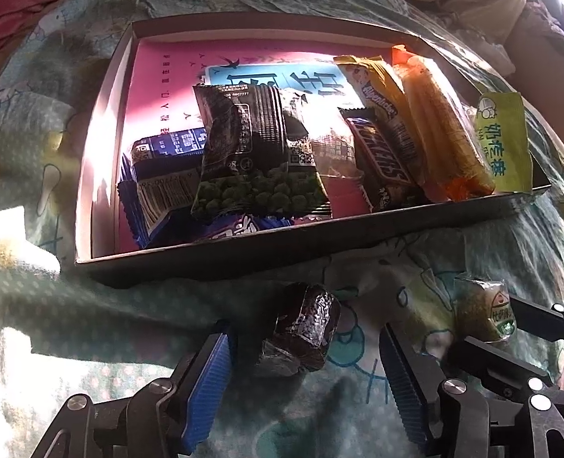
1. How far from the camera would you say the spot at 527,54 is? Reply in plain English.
The estimated depth of the spot at 527,54 from the camera is 1057 millimetres.
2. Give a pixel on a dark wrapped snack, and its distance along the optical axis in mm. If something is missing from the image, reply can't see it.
304,330, 103 millimetres
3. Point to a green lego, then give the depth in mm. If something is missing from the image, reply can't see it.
can't see it
